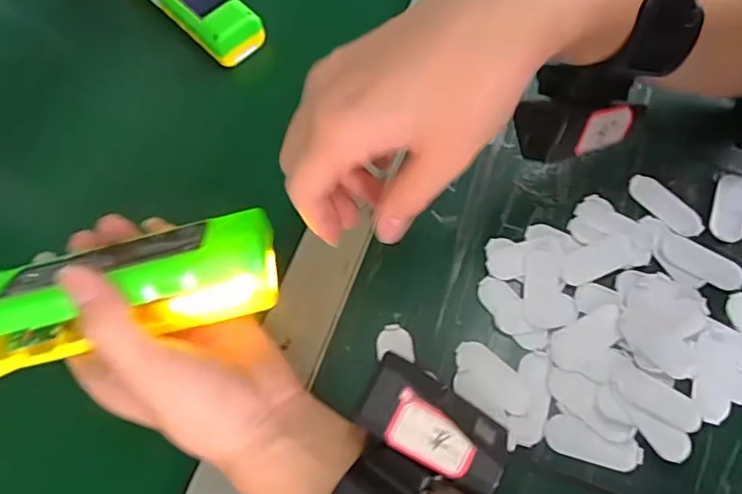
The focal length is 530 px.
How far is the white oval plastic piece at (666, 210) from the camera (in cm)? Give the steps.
Edge pixels: (630, 179), (701, 233)
Physical size: about 5.7 cm
Size in the image = sqrt((701 - 630)^2 + (233 - 179)^2) = 89 px
Distance = focal length * physical size / size in the image = 530 * 5.7 / 89 = 33.9 cm
